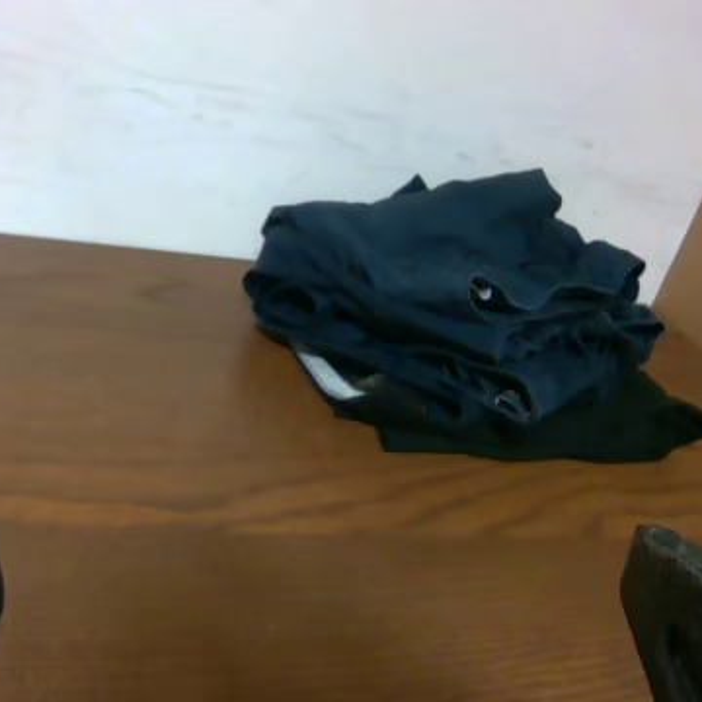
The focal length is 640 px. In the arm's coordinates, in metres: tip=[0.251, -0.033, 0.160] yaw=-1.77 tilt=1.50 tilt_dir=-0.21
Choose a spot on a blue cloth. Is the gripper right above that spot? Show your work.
Blue cloth: at (435, 285)
Spot straight below the gripper: below the image
Gap right in the image ≈ 0.091 m
Gap up in the image ≈ 0.302 m
Image right, in the arm's axes = (cos(yaw), sin(yaw)) = (cos(-1.77), sin(-1.77)) = (-0.198, -0.980)
Image up, in the arm's axes = (-sin(yaw), cos(yaw)) = (0.980, -0.198)
Move = gap right * image right + gap up * image up = 0.091 * (-0.198, -0.980) + 0.302 * (0.980, -0.198) = (0.278, -0.149) m
New position = tip + move = (0.251, -0.033) + (0.278, -0.149) = (0.529, -0.182) m
Length of the move = sqrt(0.278^2 + (-0.149)^2) = 0.315 m
Lined up (within 0.02 m)? 0.315 >= 0.02, so no
